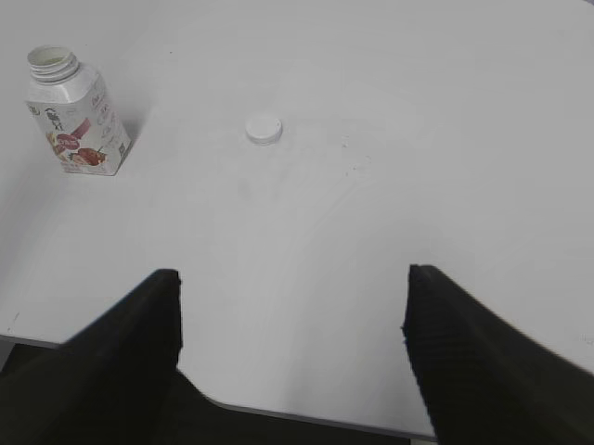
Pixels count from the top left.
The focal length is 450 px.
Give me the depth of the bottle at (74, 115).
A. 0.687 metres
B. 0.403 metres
B.
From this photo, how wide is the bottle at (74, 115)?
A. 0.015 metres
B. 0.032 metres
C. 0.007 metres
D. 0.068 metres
D.
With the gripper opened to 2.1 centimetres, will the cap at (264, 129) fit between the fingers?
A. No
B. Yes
A.
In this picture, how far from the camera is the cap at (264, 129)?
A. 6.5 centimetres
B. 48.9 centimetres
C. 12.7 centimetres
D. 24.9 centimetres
B.
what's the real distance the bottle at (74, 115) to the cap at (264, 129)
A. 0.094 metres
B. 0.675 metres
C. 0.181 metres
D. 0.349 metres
C.
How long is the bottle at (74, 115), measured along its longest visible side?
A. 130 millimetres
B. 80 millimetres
A.
